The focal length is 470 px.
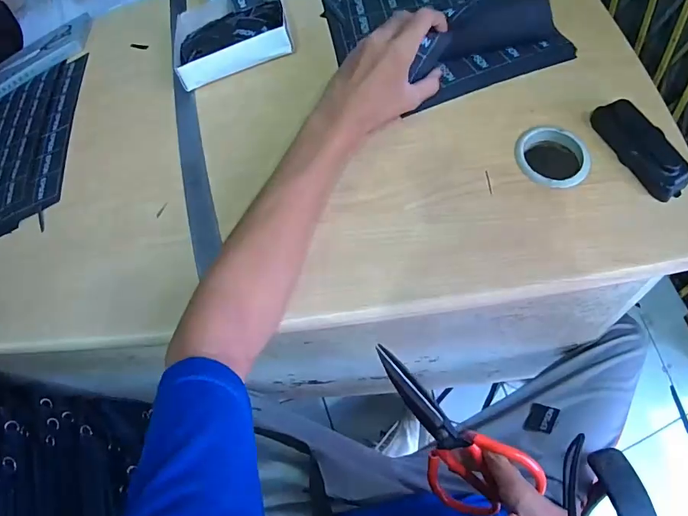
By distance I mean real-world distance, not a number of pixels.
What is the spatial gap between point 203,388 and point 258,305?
7.9 centimetres

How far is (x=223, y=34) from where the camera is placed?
0.503 meters

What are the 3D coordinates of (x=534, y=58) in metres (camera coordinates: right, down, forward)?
(0.193, -0.208, 0.426)

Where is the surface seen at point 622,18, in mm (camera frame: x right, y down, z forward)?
(611, -544, 816)

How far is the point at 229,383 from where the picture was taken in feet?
0.969

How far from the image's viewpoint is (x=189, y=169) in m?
0.449

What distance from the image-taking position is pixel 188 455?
234mm

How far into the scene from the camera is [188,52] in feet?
1.656

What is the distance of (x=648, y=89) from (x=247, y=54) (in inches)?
16.98

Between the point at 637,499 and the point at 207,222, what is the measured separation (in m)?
0.547

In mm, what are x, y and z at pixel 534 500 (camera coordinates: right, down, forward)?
(150, 201, 325)

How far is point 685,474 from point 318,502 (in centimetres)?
102.7

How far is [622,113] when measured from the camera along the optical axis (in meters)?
0.366

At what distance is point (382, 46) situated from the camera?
0.361m

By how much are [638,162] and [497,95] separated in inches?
5.89

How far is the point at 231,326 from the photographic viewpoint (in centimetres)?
32.5

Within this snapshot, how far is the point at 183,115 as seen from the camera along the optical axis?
488mm
